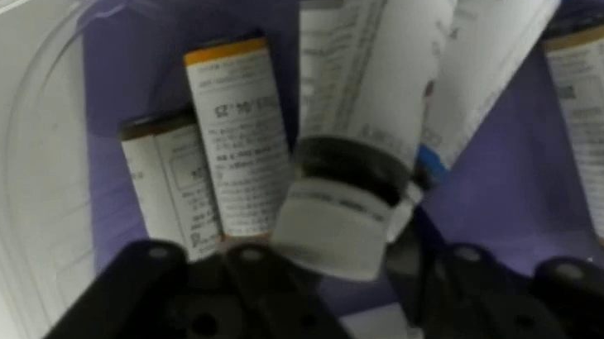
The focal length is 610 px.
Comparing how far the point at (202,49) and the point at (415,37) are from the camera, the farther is the point at (202,49).
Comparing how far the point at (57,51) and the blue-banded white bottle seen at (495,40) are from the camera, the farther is the point at (57,51).
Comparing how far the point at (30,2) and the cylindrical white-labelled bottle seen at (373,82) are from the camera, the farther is the point at (30,2).
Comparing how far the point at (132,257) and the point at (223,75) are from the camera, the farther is the point at (223,75).
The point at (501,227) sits 0.184 m from the camera.
